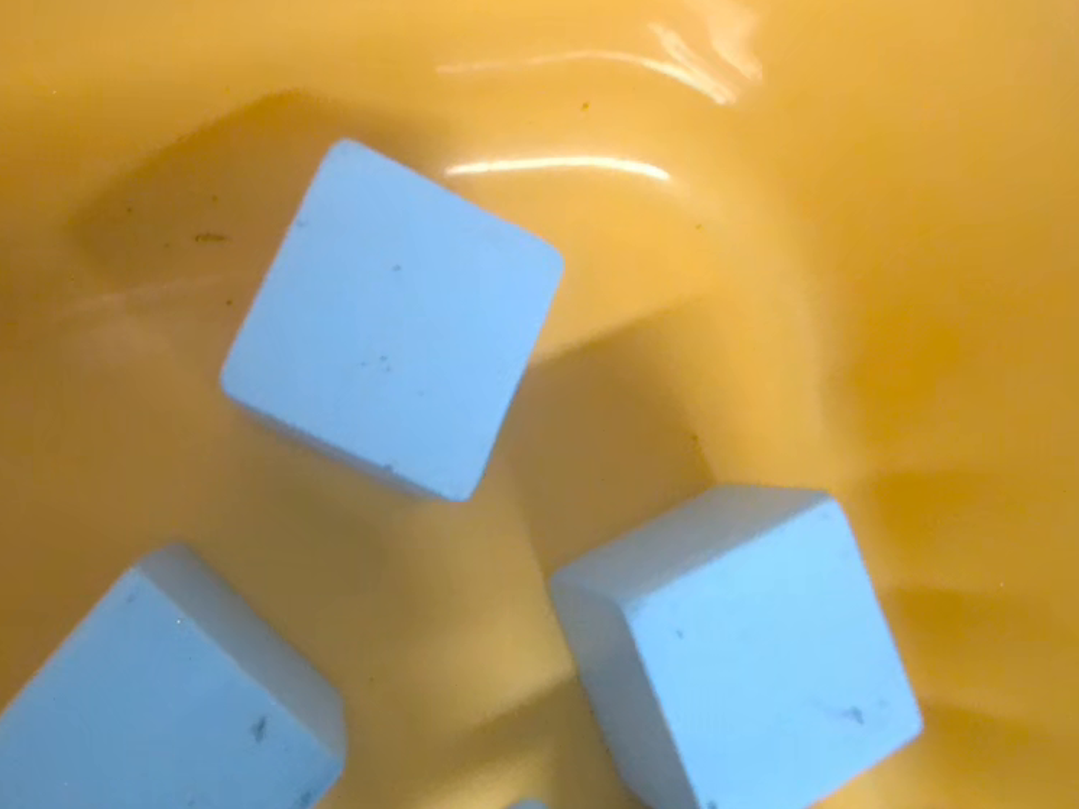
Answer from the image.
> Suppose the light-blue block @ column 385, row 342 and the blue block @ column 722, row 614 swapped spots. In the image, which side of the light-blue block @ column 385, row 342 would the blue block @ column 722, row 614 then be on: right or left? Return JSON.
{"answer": "left"}
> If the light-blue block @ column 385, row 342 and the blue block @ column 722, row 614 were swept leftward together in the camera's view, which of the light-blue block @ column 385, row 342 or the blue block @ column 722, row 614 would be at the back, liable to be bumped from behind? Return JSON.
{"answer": "the blue block"}
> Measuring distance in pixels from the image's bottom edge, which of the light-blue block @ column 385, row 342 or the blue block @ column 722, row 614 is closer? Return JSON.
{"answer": "the blue block"}
